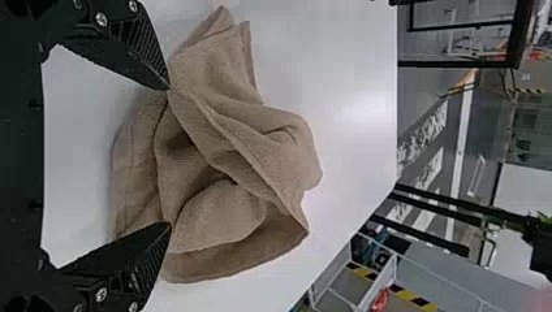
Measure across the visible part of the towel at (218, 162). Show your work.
Physical size: about 23.1 cm
Edges: (148, 100), (302, 237)
Size in the image = sqrt((302 - 148)^2 + (237 - 100)^2) = 206 px
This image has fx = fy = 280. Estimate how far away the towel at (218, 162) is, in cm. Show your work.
Distance = focal length * physical size / size in the image = 280 * 23.1 / 206 = 31.4 cm
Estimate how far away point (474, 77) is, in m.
4.635
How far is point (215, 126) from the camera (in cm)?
24.2
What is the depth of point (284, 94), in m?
0.418
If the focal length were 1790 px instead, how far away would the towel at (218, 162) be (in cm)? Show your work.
Distance = focal length * physical size / size in the image = 1790 * 23.1 / 206 = 200.7 cm
